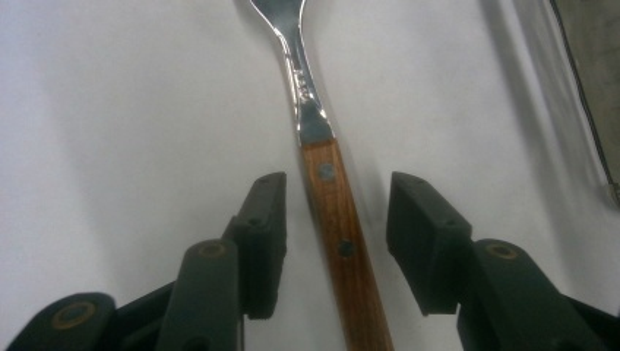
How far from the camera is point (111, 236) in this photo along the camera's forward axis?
120 mm

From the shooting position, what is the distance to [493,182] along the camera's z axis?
0.118 meters

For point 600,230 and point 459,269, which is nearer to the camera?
point 459,269

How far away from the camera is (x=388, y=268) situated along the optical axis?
118mm

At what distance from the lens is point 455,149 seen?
118 mm

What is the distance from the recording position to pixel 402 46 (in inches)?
4.61

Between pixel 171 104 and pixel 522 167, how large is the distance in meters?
0.133

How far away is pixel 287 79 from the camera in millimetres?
117

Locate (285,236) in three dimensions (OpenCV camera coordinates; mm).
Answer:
(-8, 20, 107)

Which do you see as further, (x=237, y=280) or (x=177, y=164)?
(x=177, y=164)

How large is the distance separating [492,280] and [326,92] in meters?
0.082

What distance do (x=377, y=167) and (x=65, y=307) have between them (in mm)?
96

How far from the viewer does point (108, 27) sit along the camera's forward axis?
118mm

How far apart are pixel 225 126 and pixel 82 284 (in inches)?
3.21

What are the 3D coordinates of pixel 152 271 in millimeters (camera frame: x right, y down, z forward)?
(-59, 36, 120)

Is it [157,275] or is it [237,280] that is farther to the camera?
[157,275]

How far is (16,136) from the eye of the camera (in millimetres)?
119

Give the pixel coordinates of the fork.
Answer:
[329, 212]
